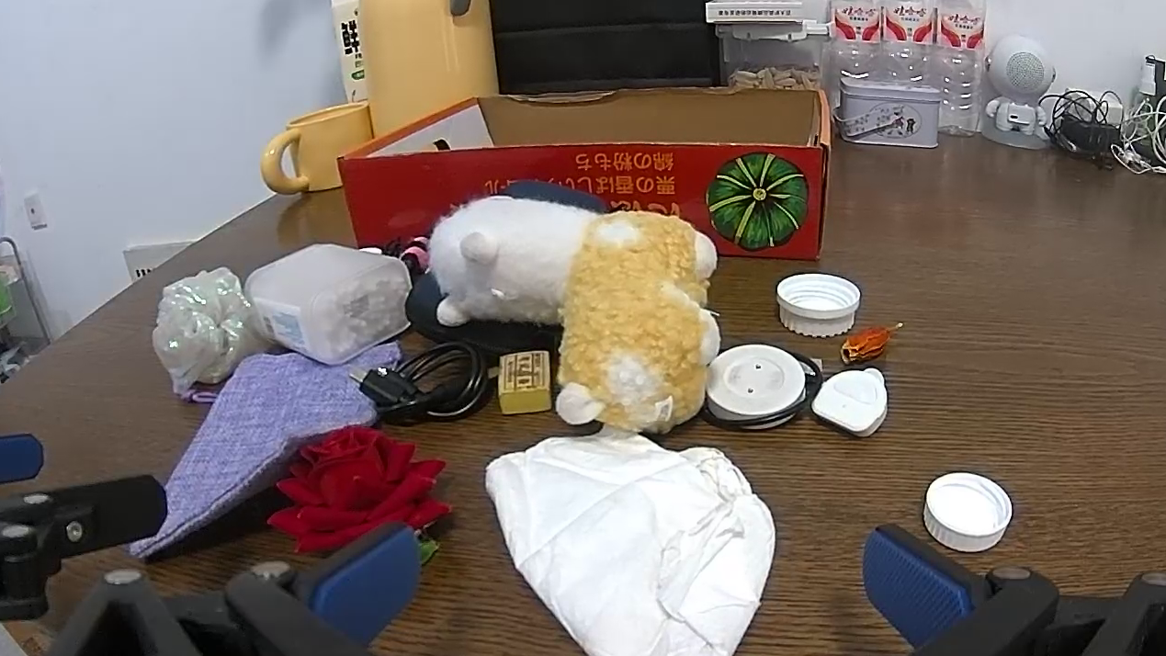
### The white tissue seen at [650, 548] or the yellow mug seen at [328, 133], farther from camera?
The yellow mug.

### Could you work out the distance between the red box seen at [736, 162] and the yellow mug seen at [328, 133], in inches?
18.5 inches.

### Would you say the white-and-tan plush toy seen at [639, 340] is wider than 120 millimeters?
No.

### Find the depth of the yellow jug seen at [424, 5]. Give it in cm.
56.8 centimeters.

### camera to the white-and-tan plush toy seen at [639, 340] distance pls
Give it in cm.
23.6 centimeters.

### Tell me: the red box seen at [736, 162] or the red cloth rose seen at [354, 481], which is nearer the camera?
The red cloth rose.

